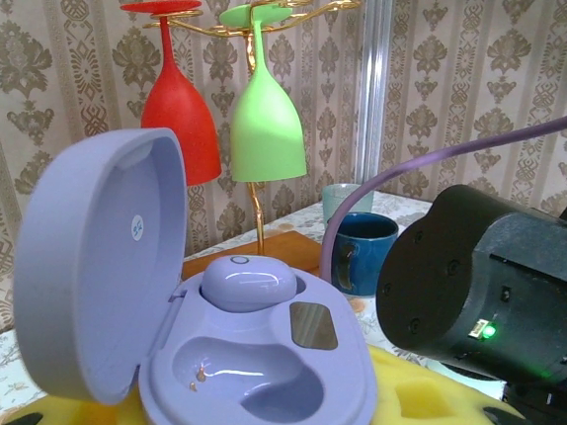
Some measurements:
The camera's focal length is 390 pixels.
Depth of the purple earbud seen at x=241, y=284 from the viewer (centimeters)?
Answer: approx. 8.1 centimeters
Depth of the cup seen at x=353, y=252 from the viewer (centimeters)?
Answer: approx. 45.7 centimeters
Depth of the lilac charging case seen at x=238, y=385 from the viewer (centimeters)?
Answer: approx. 6.4 centimeters
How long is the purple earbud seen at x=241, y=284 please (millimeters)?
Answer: approx. 21 millimeters
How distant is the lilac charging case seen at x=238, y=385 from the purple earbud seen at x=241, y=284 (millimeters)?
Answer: approx. 22 millimeters
